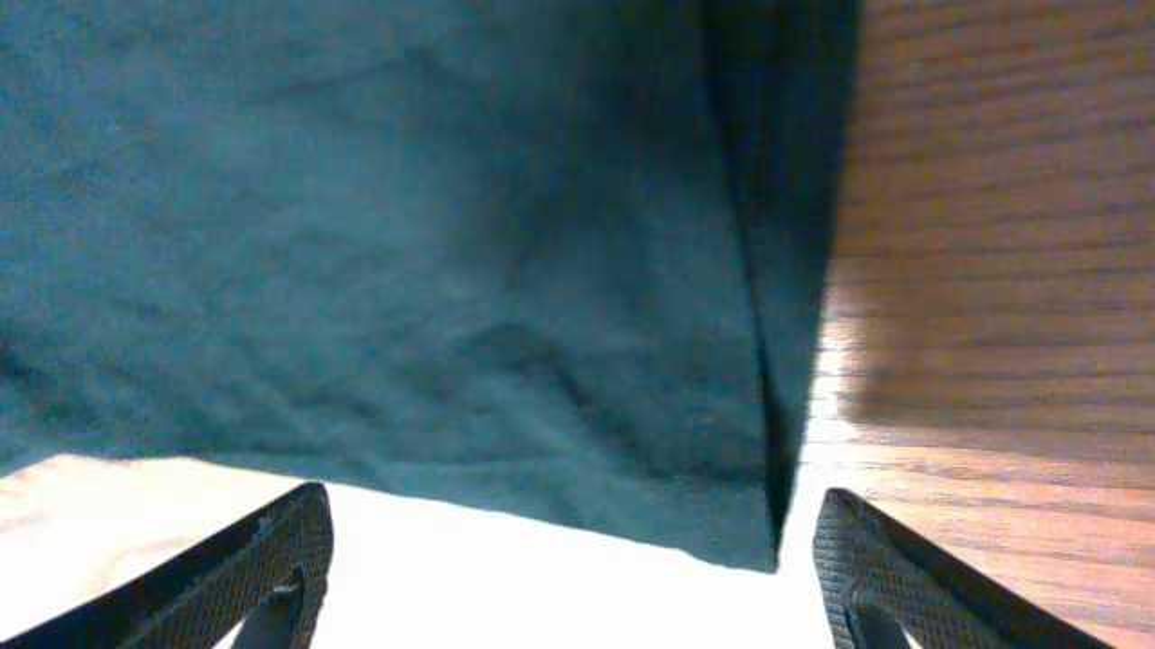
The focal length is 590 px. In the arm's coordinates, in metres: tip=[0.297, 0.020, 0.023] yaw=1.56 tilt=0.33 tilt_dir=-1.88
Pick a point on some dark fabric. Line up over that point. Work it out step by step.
Dark fabric: at (374, 278)
Where the gripper would land: (623, 431)
Error right in the picture ~ -0.062 m
Error up in the picture ~ 0.028 m
Picture right, in the arm's axes = (cos(yaw), sin(yaw)) = (cos(1.56), sin(1.56)) = (0.011, 1.000)
Picture up, in the arm's axes = (-sin(yaw), cos(yaw)) = (-1.000, 0.011)
Move = error right * picture right + error up * picture up = -0.062 * (0.011, 1.000) + 0.028 * (-1.000, 0.011) = (-0.029, -0.062) m
Target = tip + move = (0.297, 0.020) + (-0.029, -0.062) = (0.268, -0.042) m
Distance to move = sqrt((-0.029)**2 + (-0.062)**2) = 0.068 m
Already lined up (within 0.02 m)? 0.068 >= 0.02, so no
